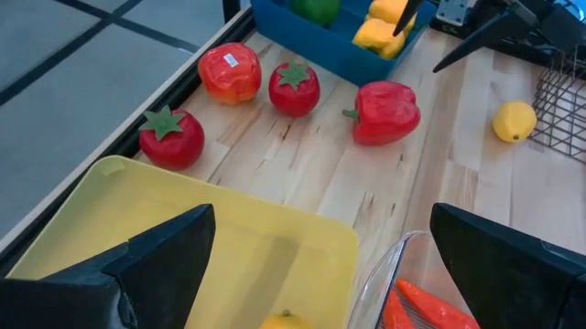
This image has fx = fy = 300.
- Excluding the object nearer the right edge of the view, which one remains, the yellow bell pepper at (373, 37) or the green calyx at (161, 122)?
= the green calyx
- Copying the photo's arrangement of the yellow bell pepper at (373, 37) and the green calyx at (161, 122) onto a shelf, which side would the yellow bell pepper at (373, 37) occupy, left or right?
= right
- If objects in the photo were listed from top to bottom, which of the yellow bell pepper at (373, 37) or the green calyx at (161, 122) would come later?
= the green calyx
